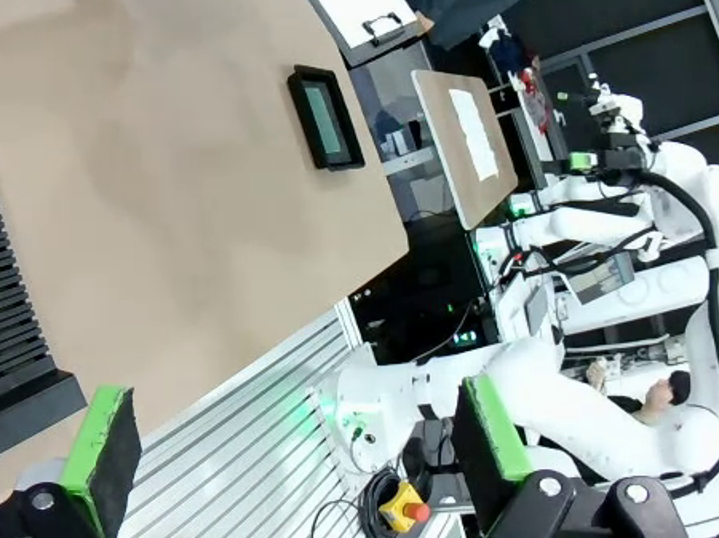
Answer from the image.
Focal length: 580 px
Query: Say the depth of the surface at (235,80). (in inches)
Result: Roughly 31.4 in from the viewpoint.
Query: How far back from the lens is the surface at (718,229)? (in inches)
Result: About 33.1 in.
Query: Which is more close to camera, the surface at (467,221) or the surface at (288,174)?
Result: The surface at (288,174) is closer to the camera.
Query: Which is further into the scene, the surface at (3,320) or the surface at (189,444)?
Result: That would be the surface at (189,444).
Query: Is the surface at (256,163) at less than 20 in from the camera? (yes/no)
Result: No
